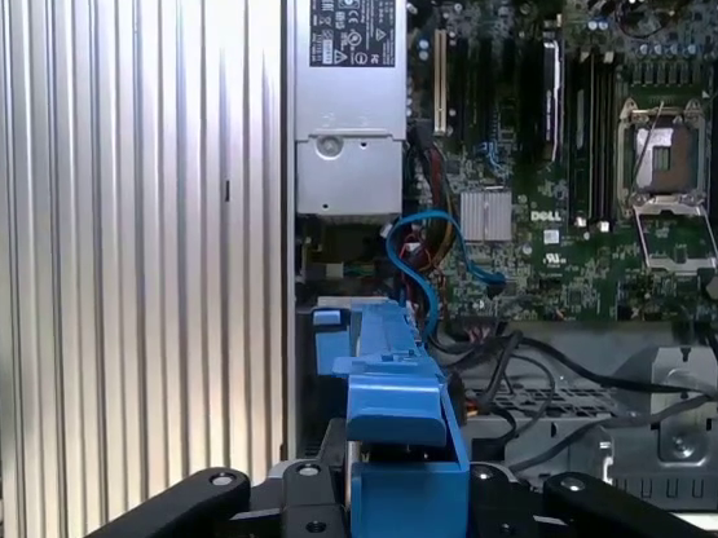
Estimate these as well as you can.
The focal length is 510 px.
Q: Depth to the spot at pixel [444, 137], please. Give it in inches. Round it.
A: 18 inches
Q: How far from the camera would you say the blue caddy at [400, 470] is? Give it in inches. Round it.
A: 4 inches
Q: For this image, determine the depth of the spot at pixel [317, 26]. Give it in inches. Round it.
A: 12 inches
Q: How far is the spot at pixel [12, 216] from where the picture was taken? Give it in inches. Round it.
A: 18 inches
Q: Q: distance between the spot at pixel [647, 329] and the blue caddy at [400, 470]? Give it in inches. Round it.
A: 18 inches
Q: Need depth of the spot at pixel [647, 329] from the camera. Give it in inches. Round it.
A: 19 inches
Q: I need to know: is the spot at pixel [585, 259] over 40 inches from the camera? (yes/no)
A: no
